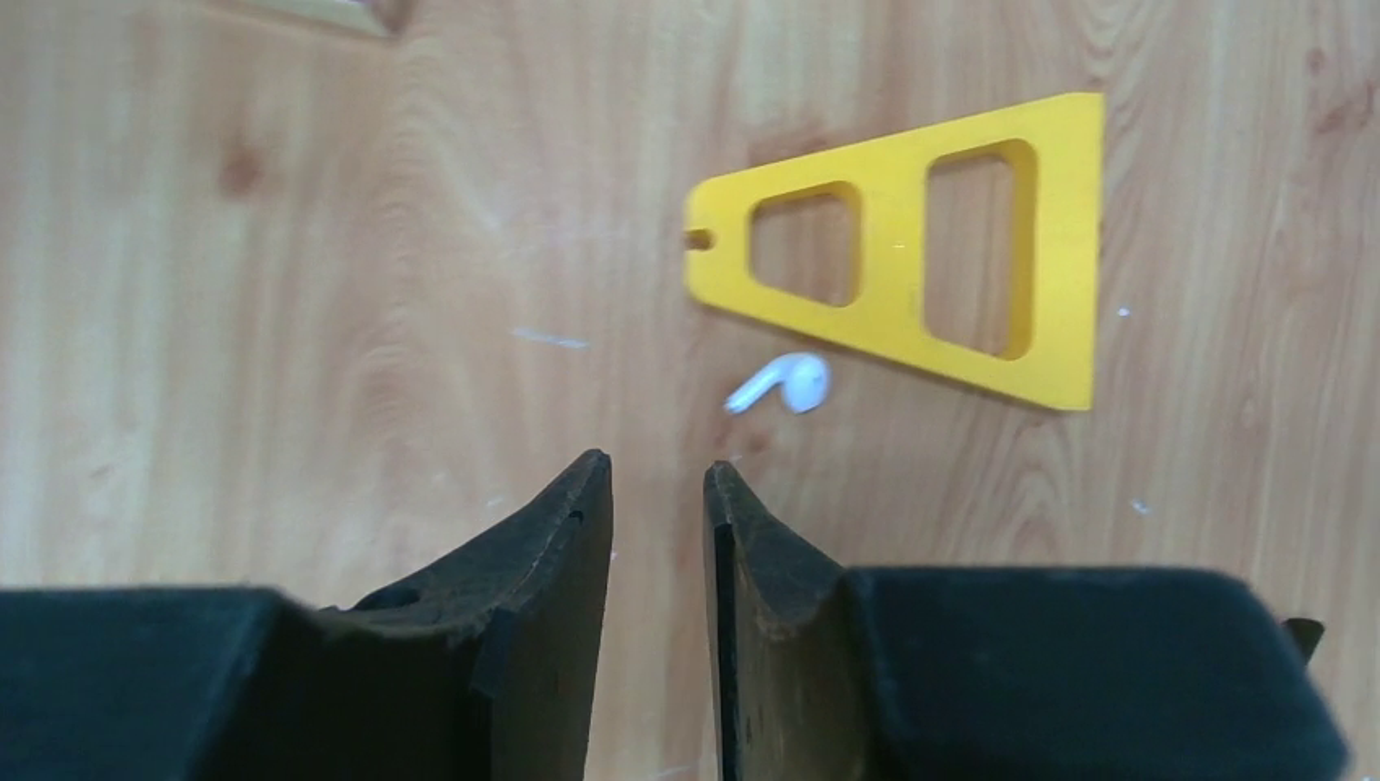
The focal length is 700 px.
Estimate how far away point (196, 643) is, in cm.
3.2
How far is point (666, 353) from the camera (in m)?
0.22
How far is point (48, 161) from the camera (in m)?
0.21
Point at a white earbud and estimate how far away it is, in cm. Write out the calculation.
Position in the image: (798, 370)
Opposite edges: (743, 384), (828, 382)
Size in the image = sqrt((828 - 743)**2 + (384 - 382)**2) = 85 px
True size ~ 2.7 cm
Distance = focal length * true size / size in the image = 700 * 2.7 / 85 = 22.2 cm
